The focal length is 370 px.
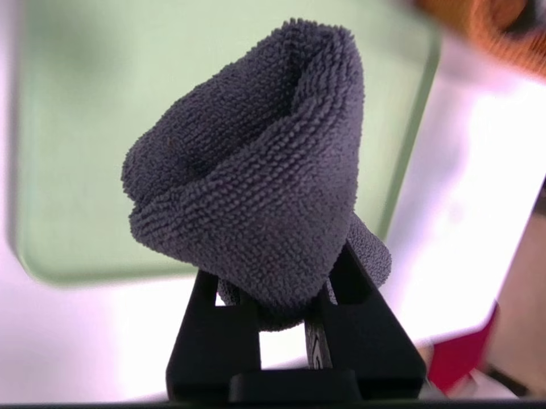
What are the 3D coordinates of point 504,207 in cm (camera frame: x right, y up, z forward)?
(37.8, -0.4, 63.4)

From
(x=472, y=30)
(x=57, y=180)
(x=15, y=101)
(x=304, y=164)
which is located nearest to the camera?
(x=304, y=164)

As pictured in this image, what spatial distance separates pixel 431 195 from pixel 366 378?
0.481 metres

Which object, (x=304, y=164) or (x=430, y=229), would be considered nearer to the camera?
(x=304, y=164)

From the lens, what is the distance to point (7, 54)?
8.35 inches

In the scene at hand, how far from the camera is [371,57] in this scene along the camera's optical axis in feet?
1.248

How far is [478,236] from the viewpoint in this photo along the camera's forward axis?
611mm

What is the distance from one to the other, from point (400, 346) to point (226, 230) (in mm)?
44

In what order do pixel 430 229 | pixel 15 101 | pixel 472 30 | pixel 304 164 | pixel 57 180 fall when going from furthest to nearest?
pixel 430 229 → pixel 472 30 → pixel 57 180 → pixel 15 101 → pixel 304 164

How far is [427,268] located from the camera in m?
0.554

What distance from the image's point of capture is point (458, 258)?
1.956ft

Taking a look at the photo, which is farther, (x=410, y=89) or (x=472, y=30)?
(x=410, y=89)

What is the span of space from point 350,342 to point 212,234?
3.7cm

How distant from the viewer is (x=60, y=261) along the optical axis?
260 millimetres

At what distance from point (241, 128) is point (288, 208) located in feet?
0.081

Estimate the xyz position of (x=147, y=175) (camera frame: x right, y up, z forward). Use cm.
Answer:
(-3.2, 0.7, 9.1)

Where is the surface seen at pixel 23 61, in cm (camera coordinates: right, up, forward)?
(-15.8, 9.1, 21.8)

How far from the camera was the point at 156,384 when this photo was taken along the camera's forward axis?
343mm

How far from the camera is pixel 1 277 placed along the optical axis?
24.3cm

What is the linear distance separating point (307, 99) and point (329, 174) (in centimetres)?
1.7

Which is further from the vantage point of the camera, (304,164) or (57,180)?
(57,180)

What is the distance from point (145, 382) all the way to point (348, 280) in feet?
1.023

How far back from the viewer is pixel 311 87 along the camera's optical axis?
0.259 ft
